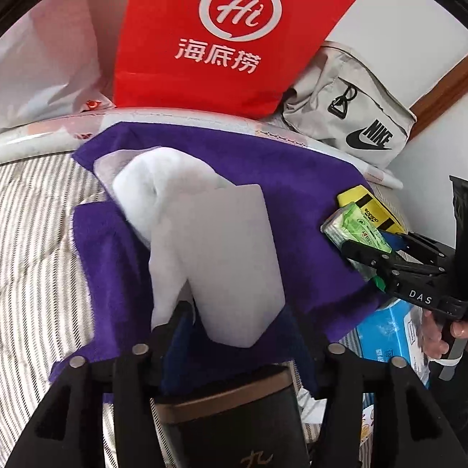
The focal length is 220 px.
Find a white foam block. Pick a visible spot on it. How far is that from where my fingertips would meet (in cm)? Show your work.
Where the fingertips would meet: pixel (237, 307), depth: about 13.1 cm
White foam block: pixel (227, 259), depth: about 11.4 cm
Forward = object depth - fingertip depth = 11.4 - 13.1 = -1.7 cm
Right of the fingertips: about -0.5 cm
Down from the fingertips: about -3.0 cm
Distance = sqrt(forward^2 + right^2 + down^2) = sqrt((-1.7)^2 + (-0.5)^2 + (-3.0)^2) = 3.5 cm
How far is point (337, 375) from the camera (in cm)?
6.2
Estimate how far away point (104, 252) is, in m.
0.12
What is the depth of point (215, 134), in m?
0.20
